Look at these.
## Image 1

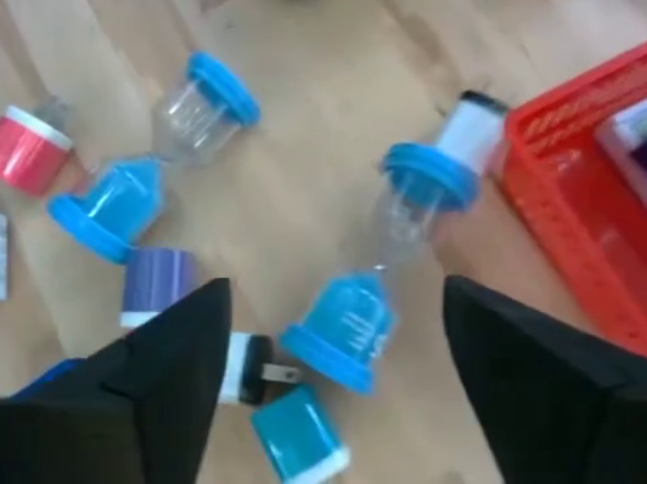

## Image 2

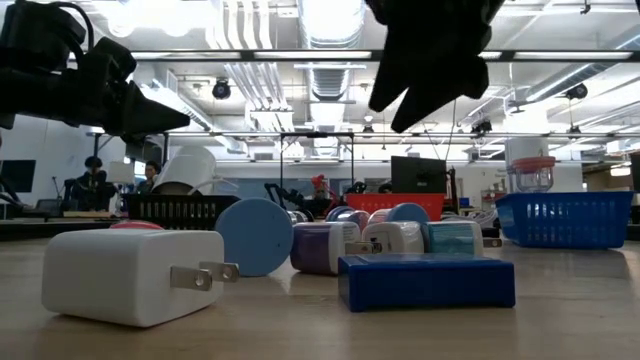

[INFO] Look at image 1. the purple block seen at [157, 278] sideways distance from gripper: left: 7.4 centimeters
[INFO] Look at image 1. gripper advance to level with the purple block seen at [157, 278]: 8.4 centimeters
